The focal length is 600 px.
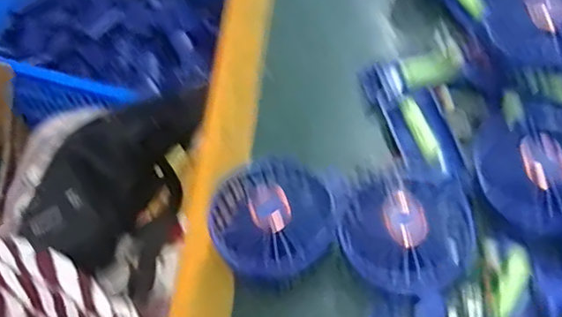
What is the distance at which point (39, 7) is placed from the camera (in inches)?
51.54

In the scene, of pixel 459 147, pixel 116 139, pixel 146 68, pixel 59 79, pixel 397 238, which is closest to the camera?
pixel 397 238

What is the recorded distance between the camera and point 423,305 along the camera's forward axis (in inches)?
14.89

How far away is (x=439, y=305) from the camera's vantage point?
14.73 inches

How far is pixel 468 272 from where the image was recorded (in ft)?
1.229

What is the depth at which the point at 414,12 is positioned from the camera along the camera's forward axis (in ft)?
1.918

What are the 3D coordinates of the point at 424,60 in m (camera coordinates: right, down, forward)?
(0.118, -0.080, 0.494)

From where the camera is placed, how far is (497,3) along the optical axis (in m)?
0.482

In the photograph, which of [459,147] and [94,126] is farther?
[94,126]

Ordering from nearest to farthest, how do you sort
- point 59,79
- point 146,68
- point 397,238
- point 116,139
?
1. point 397,238
2. point 116,139
3. point 59,79
4. point 146,68

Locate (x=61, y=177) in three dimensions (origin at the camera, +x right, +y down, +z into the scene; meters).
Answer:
(-0.253, 0.022, 0.693)

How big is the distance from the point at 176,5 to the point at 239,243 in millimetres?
992

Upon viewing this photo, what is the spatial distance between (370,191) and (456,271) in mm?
79

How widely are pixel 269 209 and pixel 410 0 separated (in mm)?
289

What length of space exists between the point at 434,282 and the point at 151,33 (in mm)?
973

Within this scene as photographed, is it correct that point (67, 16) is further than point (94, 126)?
Yes

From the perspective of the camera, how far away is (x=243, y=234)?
405 millimetres

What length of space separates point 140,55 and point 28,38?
25.8 cm

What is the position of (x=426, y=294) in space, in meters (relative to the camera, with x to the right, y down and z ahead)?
(0.092, 0.086, 0.379)

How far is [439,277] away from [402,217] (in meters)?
0.044

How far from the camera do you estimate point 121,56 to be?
127.8 cm

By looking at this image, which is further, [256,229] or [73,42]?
[73,42]

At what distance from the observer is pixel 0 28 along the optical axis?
1324 mm
